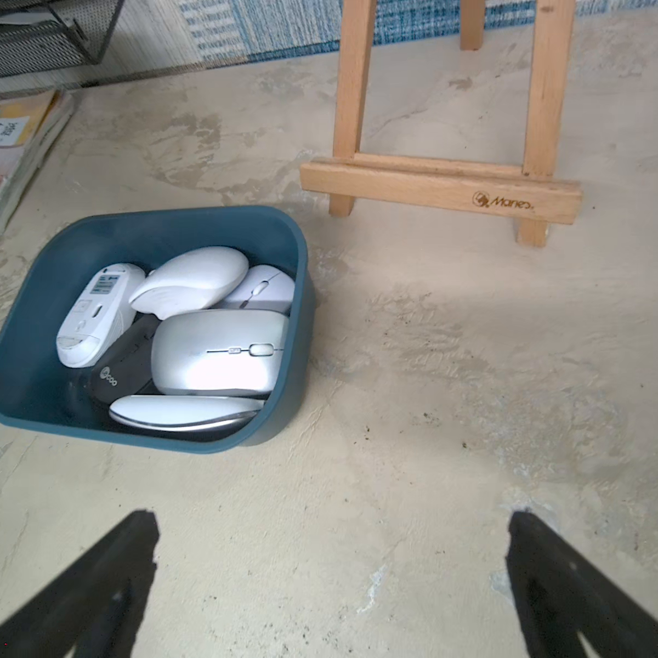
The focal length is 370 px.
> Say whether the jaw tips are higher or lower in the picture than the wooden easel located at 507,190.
Lower
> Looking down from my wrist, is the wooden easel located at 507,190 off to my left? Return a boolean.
False
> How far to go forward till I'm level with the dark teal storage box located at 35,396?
Around 18.3 cm
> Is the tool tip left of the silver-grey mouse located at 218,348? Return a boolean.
False
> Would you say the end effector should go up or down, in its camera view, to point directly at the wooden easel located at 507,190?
Up
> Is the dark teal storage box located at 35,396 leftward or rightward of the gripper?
Left
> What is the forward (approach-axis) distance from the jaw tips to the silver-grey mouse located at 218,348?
Around 16.2 cm
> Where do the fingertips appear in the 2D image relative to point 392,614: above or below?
Above
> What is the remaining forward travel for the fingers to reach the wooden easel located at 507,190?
Around 18.6 cm
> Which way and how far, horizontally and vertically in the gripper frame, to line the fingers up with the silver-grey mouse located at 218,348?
Left: 8.1 cm, down: 4.1 cm
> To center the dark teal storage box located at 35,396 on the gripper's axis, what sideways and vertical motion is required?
Left: 24.5 cm, down: 9.6 cm
